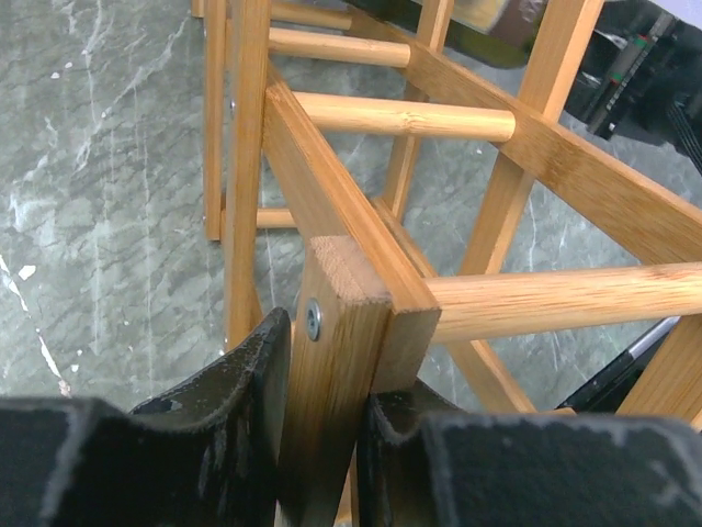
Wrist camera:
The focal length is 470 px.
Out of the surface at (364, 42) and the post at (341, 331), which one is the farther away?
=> the surface at (364, 42)
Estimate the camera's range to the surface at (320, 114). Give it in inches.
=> 6.3 in
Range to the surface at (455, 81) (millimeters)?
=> 237 mm
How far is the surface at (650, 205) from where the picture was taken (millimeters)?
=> 145 mm
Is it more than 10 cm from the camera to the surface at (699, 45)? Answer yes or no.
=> yes
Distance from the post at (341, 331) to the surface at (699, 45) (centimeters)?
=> 35.7 cm
